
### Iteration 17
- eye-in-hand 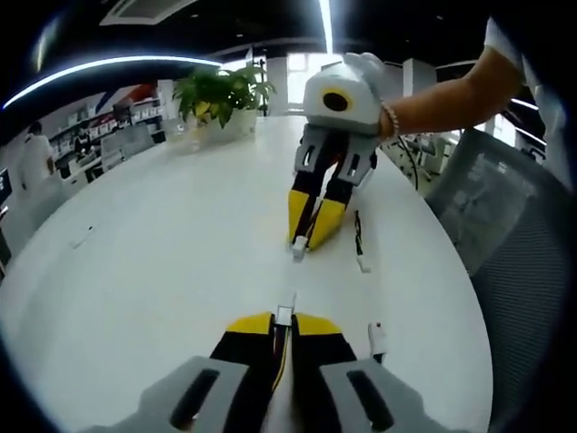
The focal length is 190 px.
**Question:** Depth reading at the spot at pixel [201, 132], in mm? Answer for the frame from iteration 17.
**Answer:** 578 mm


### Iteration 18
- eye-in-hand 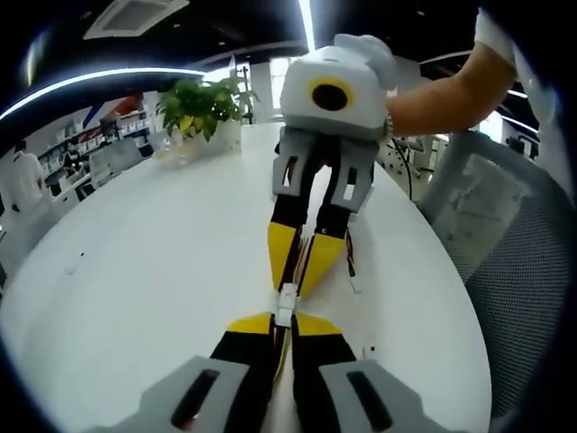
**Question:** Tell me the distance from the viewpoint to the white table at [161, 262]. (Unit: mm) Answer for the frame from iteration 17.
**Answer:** 167 mm

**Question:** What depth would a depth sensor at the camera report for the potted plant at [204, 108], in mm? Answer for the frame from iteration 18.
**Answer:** 517 mm

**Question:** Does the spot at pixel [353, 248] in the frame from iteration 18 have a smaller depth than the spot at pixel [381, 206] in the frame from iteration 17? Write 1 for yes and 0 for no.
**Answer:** 1

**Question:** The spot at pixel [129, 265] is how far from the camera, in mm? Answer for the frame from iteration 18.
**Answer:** 187 mm

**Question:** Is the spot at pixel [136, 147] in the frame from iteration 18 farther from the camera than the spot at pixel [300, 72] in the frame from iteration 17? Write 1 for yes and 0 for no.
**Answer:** 0

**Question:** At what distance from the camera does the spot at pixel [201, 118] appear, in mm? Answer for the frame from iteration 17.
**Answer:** 561 mm

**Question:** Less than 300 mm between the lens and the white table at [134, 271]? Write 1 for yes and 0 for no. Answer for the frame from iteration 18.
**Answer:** 1

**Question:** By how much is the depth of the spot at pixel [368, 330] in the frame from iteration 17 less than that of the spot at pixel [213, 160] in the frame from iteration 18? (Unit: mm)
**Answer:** 479 mm

